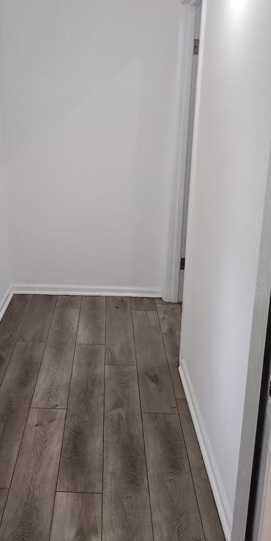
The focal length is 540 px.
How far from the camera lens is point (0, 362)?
9.86 feet

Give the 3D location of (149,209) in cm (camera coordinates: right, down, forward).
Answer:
(10, -44, 384)

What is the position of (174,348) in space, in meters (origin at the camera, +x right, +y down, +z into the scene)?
(0.23, 0.46, 3.24)

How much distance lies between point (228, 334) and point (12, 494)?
100cm

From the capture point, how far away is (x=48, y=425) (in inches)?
97.5

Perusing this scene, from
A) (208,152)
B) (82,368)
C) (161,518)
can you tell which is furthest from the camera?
(82,368)

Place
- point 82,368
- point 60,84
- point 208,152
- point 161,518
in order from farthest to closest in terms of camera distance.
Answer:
point 60,84 → point 82,368 → point 208,152 → point 161,518

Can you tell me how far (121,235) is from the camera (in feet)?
12.8

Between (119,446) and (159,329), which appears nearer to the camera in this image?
(119,446)

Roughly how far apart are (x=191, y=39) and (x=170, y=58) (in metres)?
0.19

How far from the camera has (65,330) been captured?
3.42 m

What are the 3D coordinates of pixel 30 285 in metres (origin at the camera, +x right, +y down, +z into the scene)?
(-0.78, 0.11, 4.00)

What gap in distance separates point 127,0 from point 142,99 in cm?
63

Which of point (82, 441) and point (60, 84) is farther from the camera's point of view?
point (60, 84)

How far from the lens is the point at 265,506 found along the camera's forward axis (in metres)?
1.09

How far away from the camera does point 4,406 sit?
2598 millimetres

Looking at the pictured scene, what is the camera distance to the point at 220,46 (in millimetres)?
2124

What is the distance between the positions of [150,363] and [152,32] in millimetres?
2116

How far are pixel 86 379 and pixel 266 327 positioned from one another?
6.40 ft

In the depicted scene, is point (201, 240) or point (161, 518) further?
point (201, 240)

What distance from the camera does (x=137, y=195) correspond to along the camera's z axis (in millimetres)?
3806

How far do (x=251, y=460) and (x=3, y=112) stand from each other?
3012 mm

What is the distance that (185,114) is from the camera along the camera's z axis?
11.6 ft
